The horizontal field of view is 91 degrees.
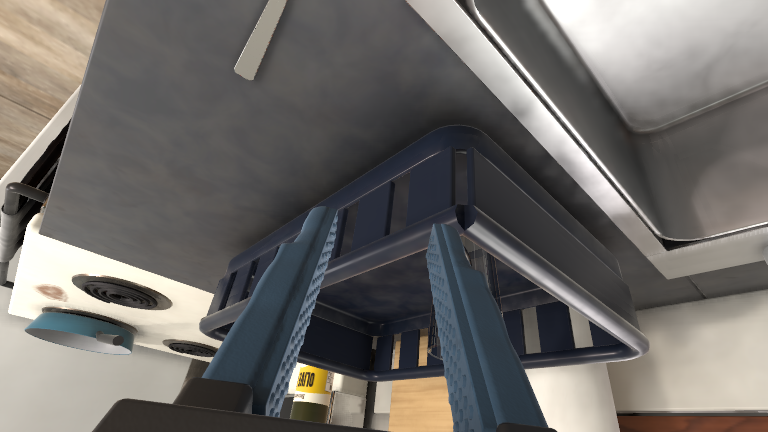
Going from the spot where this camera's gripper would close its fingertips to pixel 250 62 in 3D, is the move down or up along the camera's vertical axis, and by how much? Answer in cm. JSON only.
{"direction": "up", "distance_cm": 12.0}

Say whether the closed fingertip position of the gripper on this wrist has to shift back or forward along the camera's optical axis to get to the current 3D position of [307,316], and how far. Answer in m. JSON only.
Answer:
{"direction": "back", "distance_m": 0.060}

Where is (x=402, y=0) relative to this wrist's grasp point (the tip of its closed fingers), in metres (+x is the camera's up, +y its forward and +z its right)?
(0.140, 0.065, 0.012)

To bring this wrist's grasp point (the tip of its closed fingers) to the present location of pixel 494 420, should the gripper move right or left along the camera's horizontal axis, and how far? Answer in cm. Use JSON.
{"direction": "right", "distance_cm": 2.3}

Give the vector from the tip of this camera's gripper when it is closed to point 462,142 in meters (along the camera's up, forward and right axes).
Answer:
(0.060, 0.101, 0.056)

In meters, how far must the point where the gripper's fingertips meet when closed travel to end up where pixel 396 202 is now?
0.20

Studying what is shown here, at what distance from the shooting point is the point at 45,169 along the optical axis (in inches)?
32.60

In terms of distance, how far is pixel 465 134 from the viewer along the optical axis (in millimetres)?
274

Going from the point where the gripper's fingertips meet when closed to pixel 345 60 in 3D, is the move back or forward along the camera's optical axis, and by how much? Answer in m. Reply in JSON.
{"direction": "forward", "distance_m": 0.104}

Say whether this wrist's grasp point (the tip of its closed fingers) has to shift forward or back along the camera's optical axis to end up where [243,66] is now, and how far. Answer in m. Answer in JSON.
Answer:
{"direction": "forward", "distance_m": 0.114}

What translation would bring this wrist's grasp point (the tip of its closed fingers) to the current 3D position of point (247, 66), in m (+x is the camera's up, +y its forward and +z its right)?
(0.118, 0.114, -0.101)

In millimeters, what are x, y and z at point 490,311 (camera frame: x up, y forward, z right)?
(-27, 109, 31)

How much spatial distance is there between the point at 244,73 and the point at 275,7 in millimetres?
63

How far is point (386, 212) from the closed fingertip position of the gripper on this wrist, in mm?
116

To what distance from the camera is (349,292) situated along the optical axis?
1.907 feet

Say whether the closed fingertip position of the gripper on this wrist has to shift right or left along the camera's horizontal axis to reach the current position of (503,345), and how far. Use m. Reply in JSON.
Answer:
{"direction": "right", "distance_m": 0.031}

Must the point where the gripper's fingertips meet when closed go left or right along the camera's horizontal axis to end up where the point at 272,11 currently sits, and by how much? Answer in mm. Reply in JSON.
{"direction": "left", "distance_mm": 71}

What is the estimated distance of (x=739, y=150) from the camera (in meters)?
0.42
